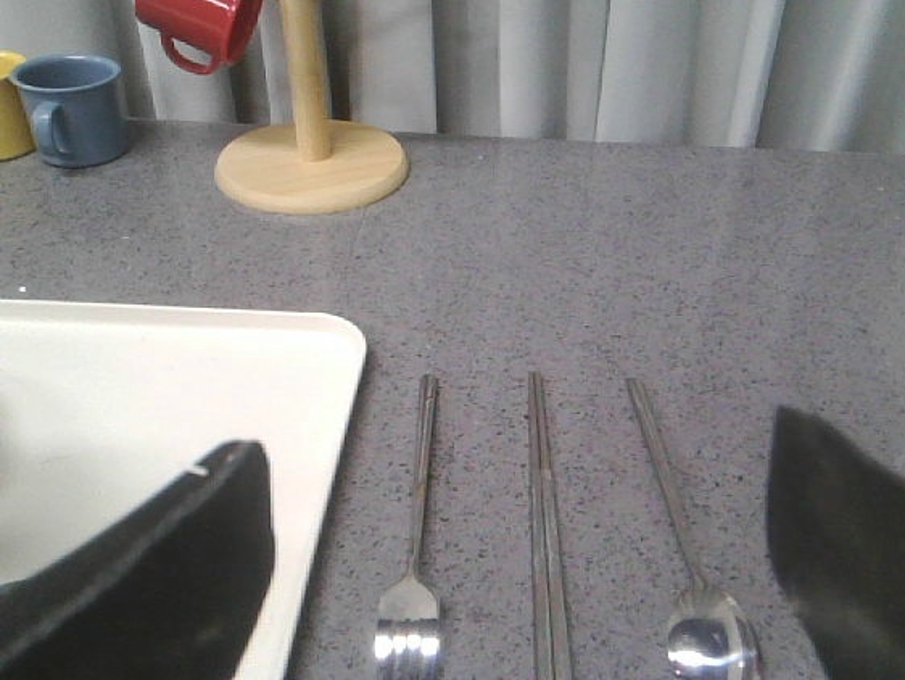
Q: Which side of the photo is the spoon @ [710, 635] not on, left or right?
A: Left
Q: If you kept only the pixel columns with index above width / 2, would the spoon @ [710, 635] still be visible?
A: Yes
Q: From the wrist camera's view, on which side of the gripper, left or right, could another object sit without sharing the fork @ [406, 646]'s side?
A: Right
